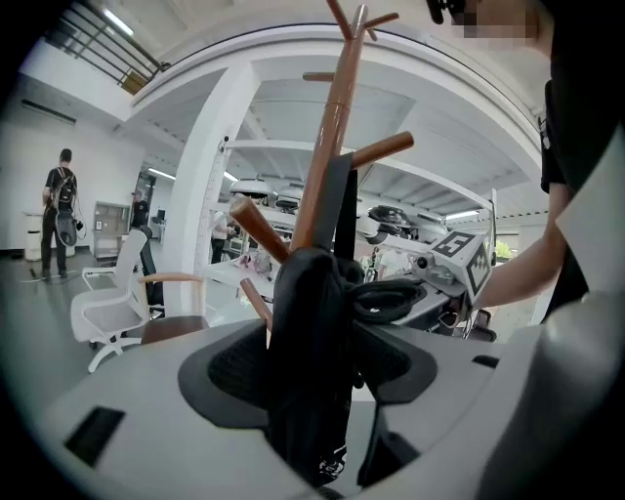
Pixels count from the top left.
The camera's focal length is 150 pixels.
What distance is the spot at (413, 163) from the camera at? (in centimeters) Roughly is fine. 195 centimeters.
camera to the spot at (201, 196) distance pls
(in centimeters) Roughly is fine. 81 centimeters.
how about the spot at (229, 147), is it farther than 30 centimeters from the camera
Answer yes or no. Yes.
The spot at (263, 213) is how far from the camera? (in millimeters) 789 millimeters.
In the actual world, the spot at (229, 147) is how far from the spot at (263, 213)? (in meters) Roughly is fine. 0.56 meters.
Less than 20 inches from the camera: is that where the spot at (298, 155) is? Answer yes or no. No.
